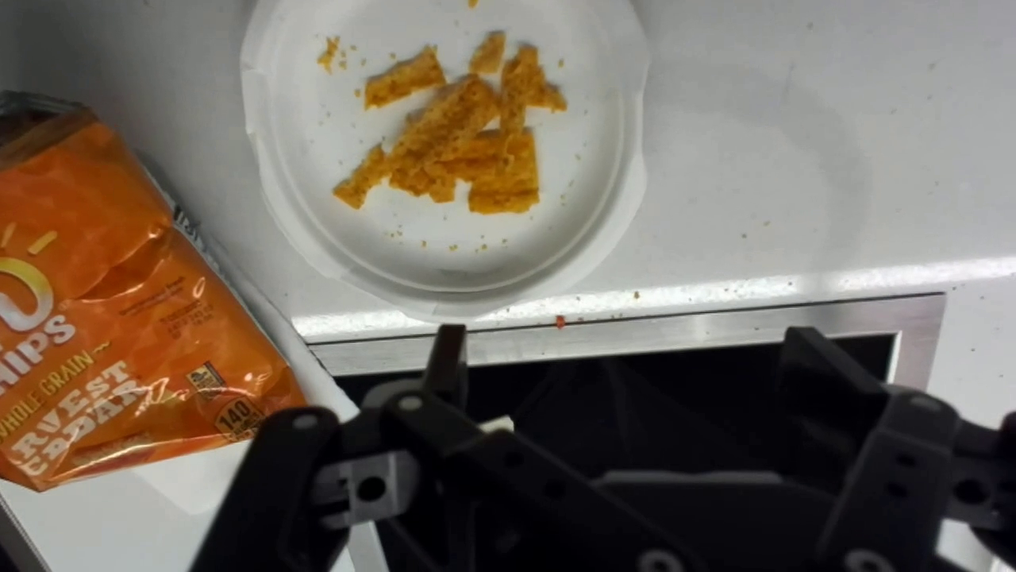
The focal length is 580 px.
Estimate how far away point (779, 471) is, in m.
0.293
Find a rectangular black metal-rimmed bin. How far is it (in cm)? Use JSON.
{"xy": [713, 331], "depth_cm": 25.5}
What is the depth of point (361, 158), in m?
0.228
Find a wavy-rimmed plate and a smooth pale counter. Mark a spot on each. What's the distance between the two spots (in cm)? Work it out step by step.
Wavy-rimmed plate: pixel (556, 238), depth ≈ 23.3 cm
Smooth pale counter: pixel (738, 158), depth ≈ 22.2 cm
Offset in the image plane ≈ 7.5 cm
Depth offset = 23.3 - 22.2 = 1.1 cm
Straight-line distance = √(offset in the image plane² + depth offset²) = √(7.5² + 1.1²) = 7.6 cm
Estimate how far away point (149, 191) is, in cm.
20.3
